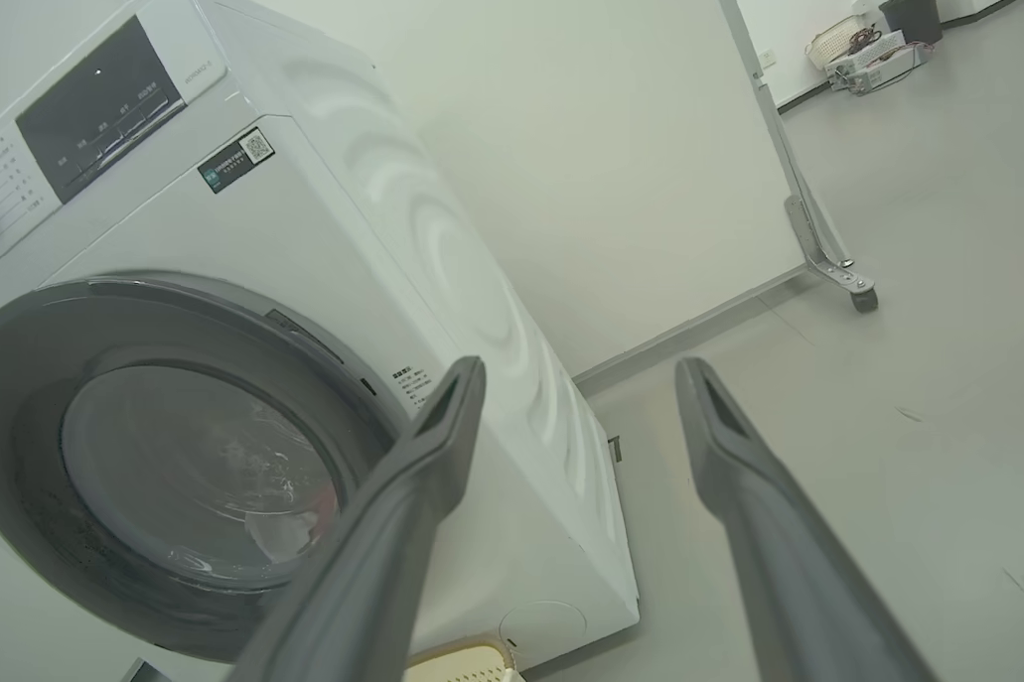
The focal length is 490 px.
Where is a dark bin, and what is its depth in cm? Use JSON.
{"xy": [908, 11], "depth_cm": 222.6}
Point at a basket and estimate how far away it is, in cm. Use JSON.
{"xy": [828, 46], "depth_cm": 255.4}
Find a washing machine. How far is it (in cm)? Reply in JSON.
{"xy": [216, 279], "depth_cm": 41.6}
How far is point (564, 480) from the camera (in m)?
0.610
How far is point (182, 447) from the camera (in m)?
0.569
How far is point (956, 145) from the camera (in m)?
1.364
